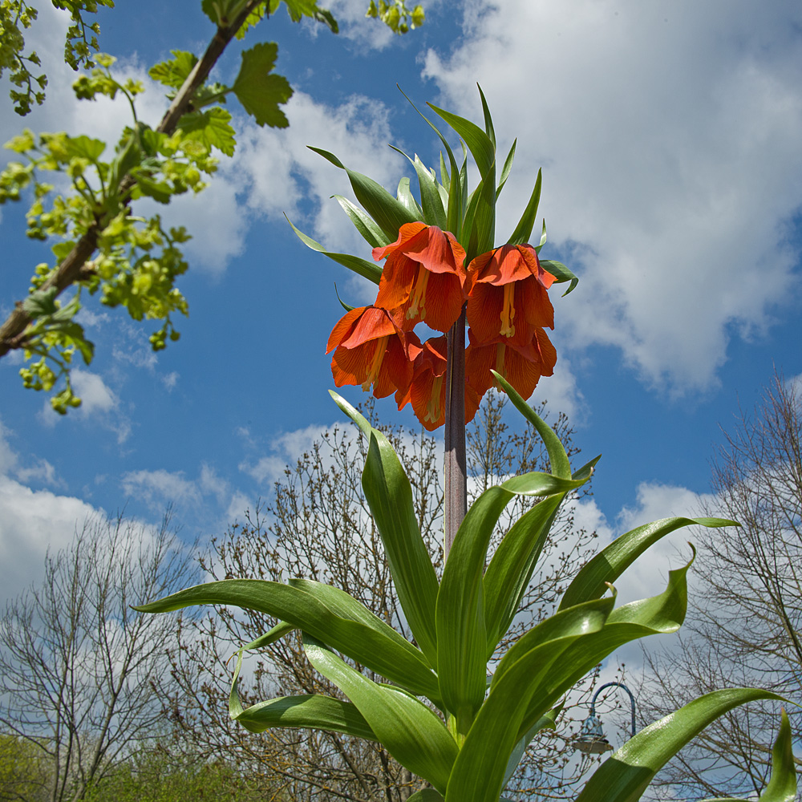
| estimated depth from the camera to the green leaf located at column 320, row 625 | 0.417 meters. |
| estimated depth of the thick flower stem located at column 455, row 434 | 0.468 meters. |
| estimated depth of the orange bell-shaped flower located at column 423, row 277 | 0.481 meters. |
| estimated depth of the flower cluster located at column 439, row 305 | 0.487 meters. |
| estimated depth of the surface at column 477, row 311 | 0.490 meters. |
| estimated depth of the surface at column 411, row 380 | 0.510 meters. |
